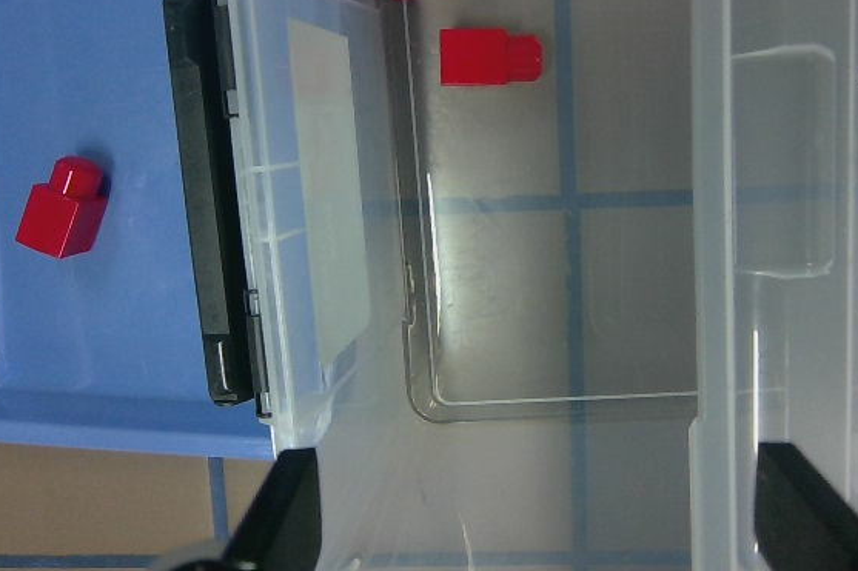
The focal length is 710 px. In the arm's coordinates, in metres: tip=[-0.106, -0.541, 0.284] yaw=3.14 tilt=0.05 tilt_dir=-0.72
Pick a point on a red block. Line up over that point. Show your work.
Red block: at (63, 213)
Where the gripper would land: (519, 261)
Offset right in the picture ~ -0.269 m
Offset up in the picture ~ 0.038 m
Picture right, in the arm's axes = (cos(yaw), sin(yaw)) = (cos(3.14), sin(3.14)) = (-1.000, 0.002)
Picture up, in the arm's axes = (-sin(yaw), cos(yaw)) = (-0.002, -1.000)
Move = offset right * picture right + offset up * picture up = -0.269 * (-1.000, 0.002) + 0.038 * (-0.002, -1.000) = (0.269, -0.039) m
Target = tip + move = (-0.106, -0.541) + (0.269, -0.039) = (0.163, -0.580) m
Distance to move = sqrt(0.269**2 + (-0.039)**2) = 0.272 m
Lined up before the move (within 0.02 m)? 0.272 >= 0.02, so no
